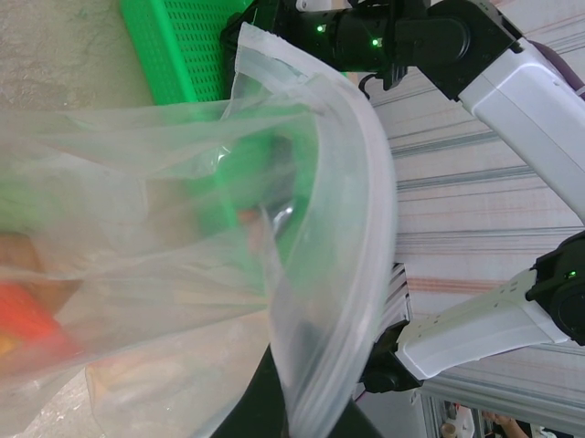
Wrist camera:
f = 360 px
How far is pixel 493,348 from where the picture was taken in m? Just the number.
0.39

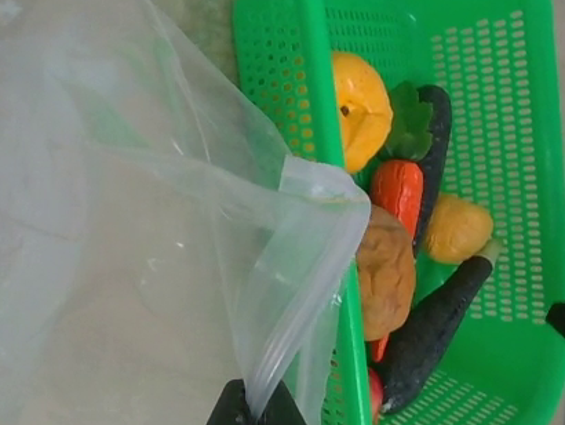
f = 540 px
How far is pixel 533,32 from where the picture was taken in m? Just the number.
0.41

